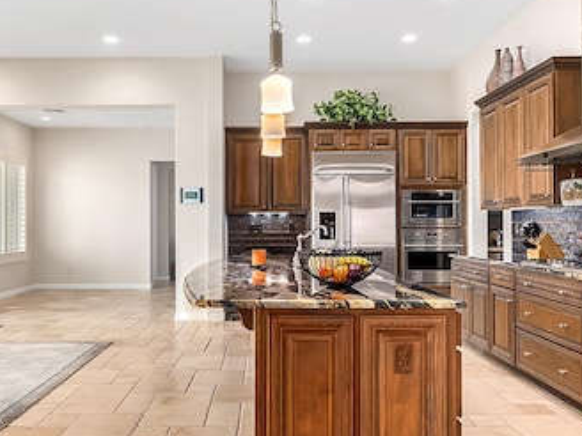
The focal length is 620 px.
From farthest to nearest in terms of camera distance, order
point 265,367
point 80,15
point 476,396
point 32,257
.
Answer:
1. point 32,257
2. point 80,15
3. point 476,396
4. point 265,367

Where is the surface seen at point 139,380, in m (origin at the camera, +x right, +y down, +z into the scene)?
(-1.12, 1.19, 4.52)

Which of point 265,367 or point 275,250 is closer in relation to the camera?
point 265,367

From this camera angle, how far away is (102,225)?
34.6 feet

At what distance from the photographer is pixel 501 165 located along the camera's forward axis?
564 centimetres

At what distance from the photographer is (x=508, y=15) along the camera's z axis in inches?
232

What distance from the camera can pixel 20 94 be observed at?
7.07 m

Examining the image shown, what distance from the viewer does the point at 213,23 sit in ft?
19.4

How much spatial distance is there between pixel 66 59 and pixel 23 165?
3710mm

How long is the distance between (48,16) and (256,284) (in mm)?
4056

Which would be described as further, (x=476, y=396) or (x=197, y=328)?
(x=197, y=328)

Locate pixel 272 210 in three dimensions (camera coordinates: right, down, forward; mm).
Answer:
(-238, -99, 7554)

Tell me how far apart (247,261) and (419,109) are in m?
4.01

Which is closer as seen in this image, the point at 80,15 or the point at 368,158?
the point at 80,15

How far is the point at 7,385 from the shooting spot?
430 cm

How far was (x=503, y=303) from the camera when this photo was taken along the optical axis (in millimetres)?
4865

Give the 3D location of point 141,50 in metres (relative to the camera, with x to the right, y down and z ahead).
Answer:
(-1.67, -1.87, 6.79)

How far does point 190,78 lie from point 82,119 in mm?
3363

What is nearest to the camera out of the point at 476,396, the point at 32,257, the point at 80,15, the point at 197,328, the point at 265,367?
the point at 265,367

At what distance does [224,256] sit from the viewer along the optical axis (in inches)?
299

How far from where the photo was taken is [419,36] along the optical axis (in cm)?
648

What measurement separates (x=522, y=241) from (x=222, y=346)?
300 centimetres

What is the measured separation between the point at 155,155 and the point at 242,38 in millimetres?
4665
